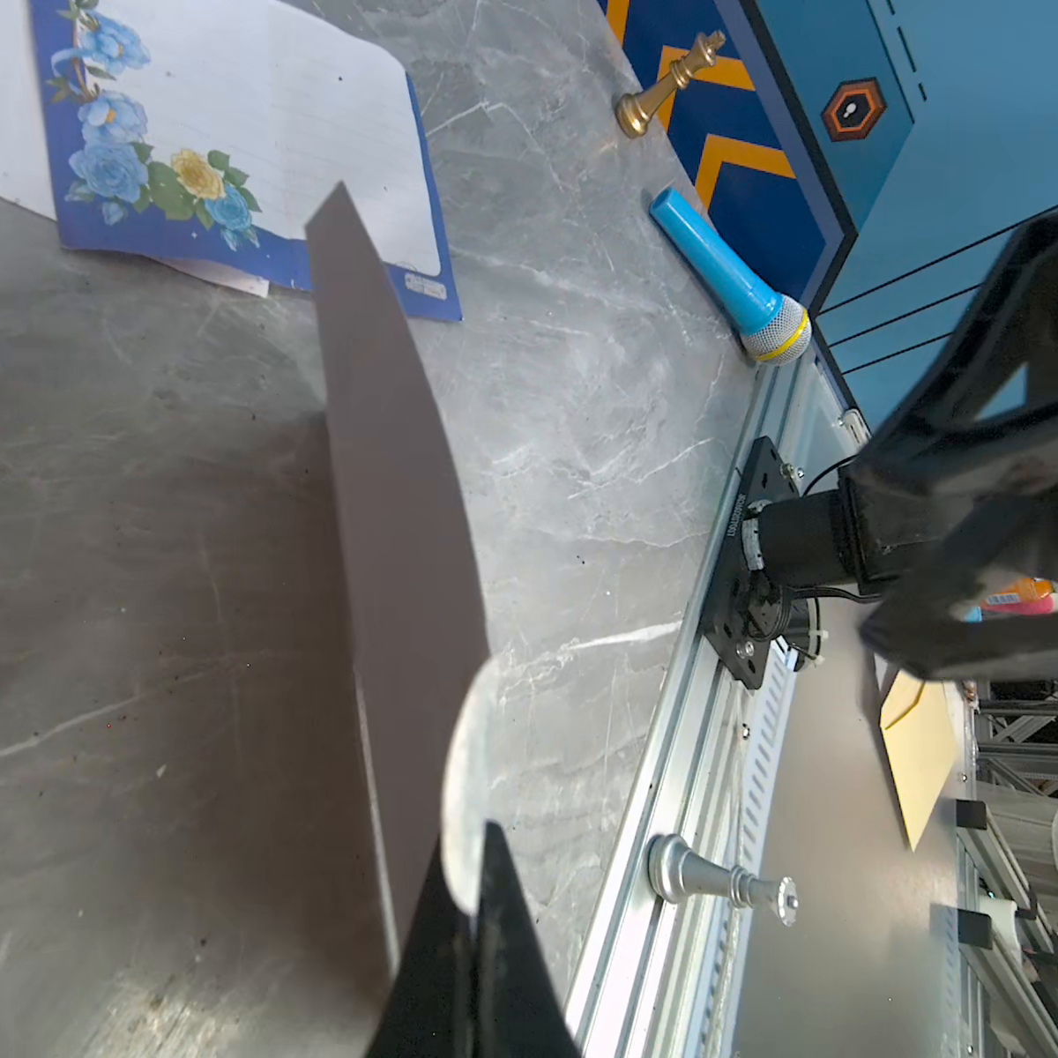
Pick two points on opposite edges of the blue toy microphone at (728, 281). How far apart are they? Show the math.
Real size ~ 17.2 cm
Edge pixels: (652, 205), (801, 354)
Size in pixels = sqrt((801 - 652)**2 + (354 - 205)**2) = 211 px
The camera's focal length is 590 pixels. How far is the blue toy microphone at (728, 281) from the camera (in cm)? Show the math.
Distance from the camera = focal length * real size / size in pixels = 590 * 17.2 / 211 = 48.1 cm
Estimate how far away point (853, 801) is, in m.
0.482
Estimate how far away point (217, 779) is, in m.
0.185
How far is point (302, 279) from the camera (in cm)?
24.0
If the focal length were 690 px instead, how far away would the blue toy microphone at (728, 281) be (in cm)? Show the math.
Distance from the camera = focal length * real size / size in pixels = 690 * 17.2 / 211 = 56.2 cm
